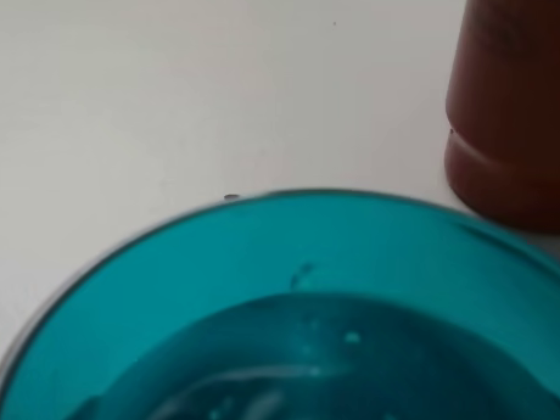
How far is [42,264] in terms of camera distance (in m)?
0.22

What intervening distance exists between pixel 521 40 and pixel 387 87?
108 millimetres

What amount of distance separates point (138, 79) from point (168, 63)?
1.9cm

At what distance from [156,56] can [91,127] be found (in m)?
0.06

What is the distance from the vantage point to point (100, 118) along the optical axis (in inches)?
11.39

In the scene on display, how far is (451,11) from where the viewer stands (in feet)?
1.26

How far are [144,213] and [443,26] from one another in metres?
0.20

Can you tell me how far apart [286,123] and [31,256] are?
0.377ft

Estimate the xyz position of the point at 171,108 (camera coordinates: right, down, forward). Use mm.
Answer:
(-44, -40, 299)

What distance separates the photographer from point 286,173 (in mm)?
269

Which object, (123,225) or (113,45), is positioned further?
(113,45)

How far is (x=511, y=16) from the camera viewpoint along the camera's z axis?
0.21 meters

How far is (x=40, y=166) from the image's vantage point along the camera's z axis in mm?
263

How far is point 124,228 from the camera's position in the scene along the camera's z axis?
0.785 feet

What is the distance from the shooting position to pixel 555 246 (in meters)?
0.24

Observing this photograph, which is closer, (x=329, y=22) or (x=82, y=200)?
(x=82, y=200)

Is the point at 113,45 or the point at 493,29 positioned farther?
the point at 113,45

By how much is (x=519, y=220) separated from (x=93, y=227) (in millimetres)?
140

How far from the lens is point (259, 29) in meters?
0.36

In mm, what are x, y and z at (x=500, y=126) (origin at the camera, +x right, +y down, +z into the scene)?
(69, -26, 231)

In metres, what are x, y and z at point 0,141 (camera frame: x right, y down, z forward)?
(-0.101, -0.025, 0.273)
